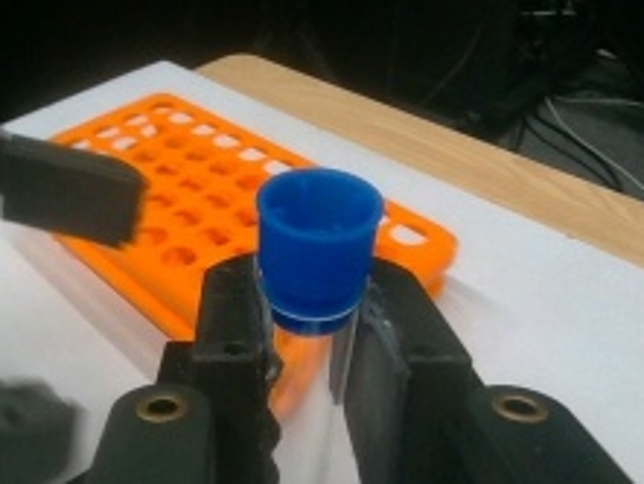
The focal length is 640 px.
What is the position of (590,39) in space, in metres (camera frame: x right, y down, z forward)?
(0.759, -0.579, 1.962)

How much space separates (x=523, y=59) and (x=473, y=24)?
1.067 ft

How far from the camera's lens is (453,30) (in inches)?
59.06

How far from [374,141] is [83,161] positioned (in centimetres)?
37.3

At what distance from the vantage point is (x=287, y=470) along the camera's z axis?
0.090m

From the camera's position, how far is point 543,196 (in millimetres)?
463

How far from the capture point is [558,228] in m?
0.436

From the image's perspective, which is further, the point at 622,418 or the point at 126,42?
the point at 126,42

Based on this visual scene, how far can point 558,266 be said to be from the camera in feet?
1.227

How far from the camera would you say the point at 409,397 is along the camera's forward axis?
0.074 m

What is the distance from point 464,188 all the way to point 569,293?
0.441ft

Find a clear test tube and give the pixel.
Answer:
(298, 453)

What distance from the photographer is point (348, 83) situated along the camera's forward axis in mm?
1662

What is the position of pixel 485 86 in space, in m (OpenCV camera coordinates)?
(0.387, -0.376, 1.620)

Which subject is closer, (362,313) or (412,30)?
(362,313)

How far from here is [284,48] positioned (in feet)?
5.287

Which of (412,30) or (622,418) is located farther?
(412,30)

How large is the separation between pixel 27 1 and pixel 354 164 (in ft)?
2.867
